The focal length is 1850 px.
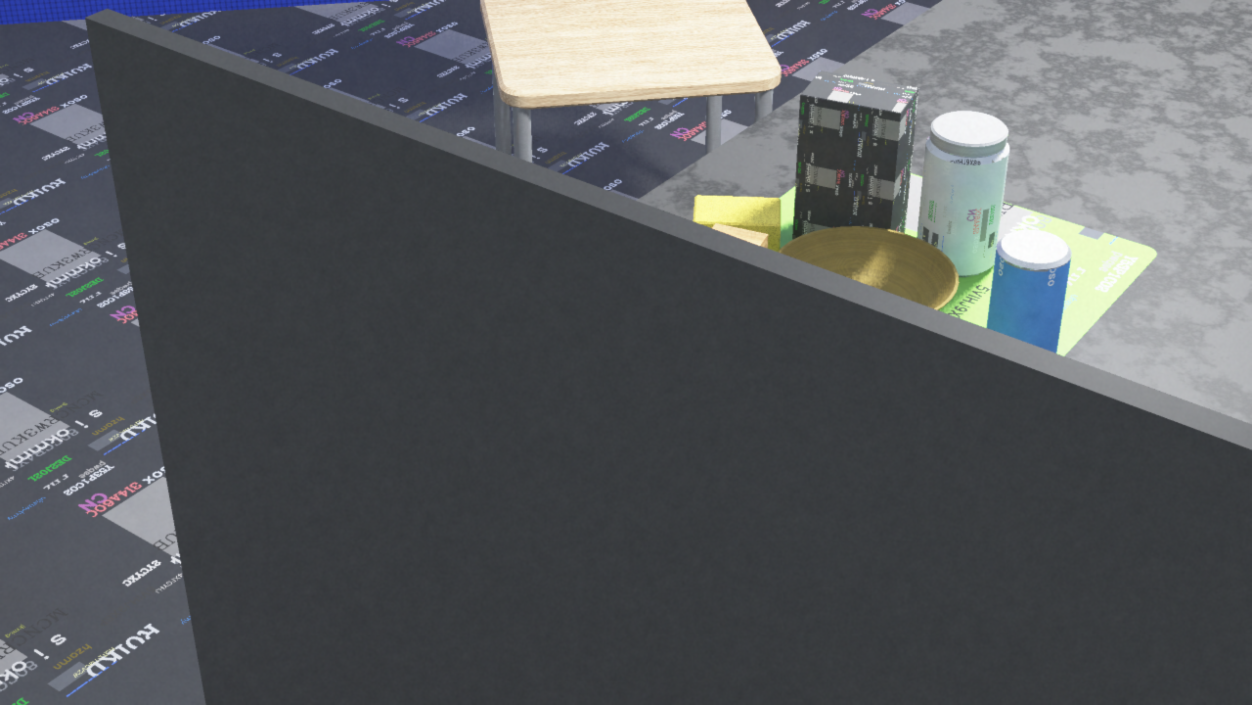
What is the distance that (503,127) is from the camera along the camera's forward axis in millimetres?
3263

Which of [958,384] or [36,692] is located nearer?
[958,384]

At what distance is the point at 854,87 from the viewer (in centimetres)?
181.9

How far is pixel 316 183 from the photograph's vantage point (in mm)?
1237

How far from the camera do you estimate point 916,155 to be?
205.2cm

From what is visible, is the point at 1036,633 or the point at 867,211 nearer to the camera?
the point at 1036,633

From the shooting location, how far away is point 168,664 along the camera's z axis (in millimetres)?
2437

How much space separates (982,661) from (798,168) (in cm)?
87.0

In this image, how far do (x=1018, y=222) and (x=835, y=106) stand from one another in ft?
0.863

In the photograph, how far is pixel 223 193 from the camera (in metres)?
1.307

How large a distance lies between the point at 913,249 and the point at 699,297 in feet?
2.629

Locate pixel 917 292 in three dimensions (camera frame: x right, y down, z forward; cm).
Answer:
(28.3, -5.8, 179.8)

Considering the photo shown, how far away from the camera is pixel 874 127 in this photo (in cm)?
179.2

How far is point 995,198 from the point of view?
70.48 inches

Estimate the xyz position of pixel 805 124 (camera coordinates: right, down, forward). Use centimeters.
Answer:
(17.6, -22.3, 182.2)

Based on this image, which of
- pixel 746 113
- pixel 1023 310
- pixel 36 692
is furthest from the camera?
pixel 746 113

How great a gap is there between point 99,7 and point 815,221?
2748mm
